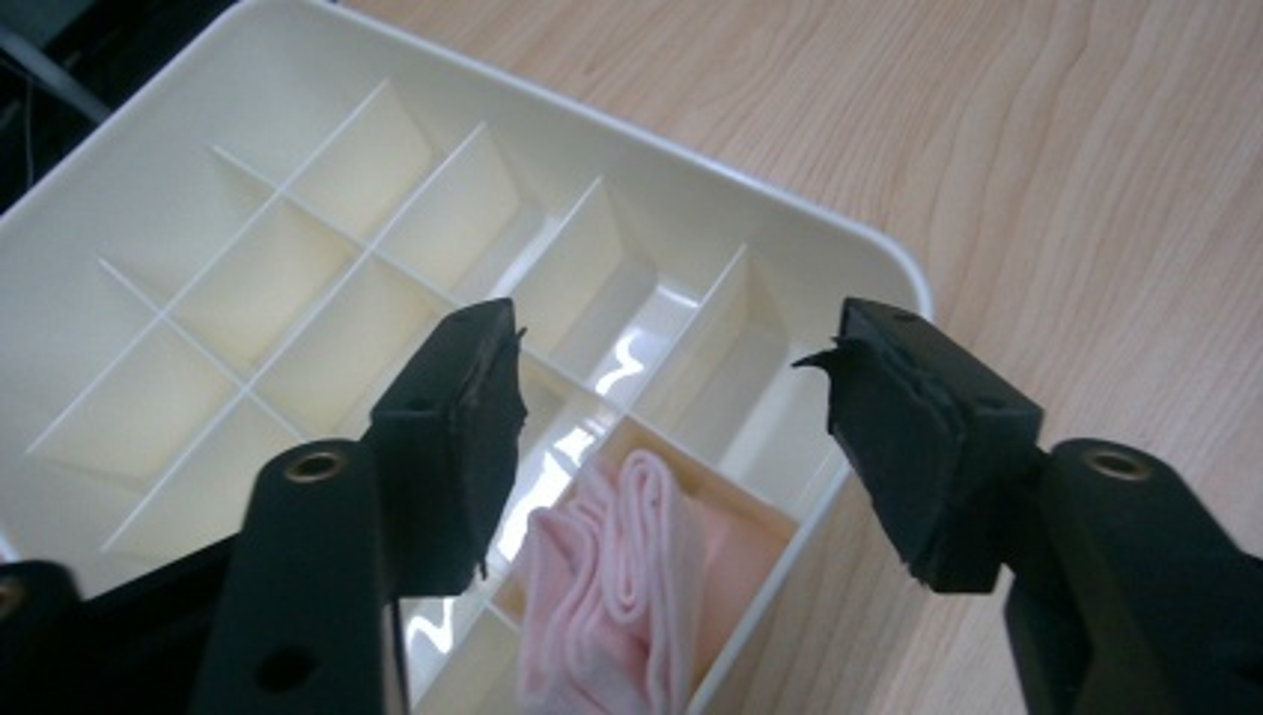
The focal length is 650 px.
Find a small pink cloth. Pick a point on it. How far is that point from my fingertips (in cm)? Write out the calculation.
Where the fingertips would meet: pixel (690, 394), depth: about 11.2 cm
Small pink cloth: pixel (612, 558), depth: about 14.8 cm
Forward = object depth - fingertip depth = 14.8 - 11.2 = 3.6 cm
Right of the fingertips: about -1.4 cm
Down from the fingertips: about 4.0 cm
Straight-line distance = sqrt(forward^2 + right^2 + down^2) = sqrt(3.6^2 + (-1.4)^2 + 4.0^2) = 5.6 cm
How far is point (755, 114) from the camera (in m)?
0.28
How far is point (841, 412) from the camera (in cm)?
10.6
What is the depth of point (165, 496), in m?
0.21
